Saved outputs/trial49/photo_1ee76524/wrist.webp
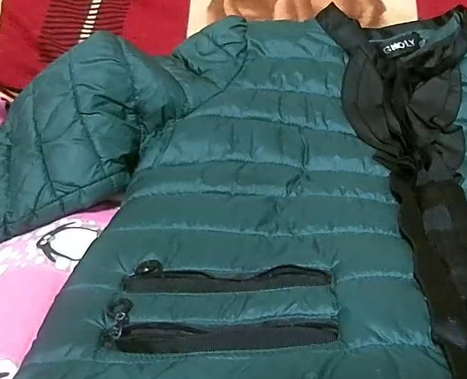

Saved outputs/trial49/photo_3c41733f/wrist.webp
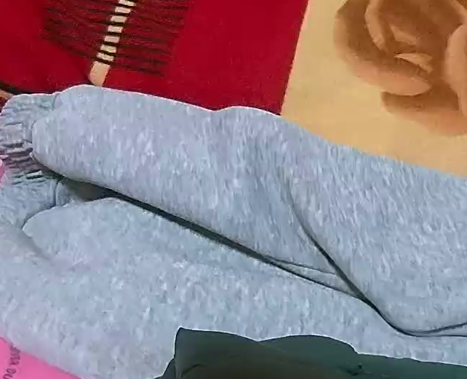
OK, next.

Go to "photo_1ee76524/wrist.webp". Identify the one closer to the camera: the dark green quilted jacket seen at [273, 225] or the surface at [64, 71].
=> The dark green quilted jacket seen at [273, 225] is nearer the lens.
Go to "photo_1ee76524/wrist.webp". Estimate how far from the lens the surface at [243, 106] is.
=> Depth: 39.1 centimetres.
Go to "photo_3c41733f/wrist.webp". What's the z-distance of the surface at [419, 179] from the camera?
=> It's roughly 24.9 centimetres from the lens.
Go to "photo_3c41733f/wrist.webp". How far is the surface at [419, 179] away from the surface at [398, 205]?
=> Around 2.8 centimetres, point to point.
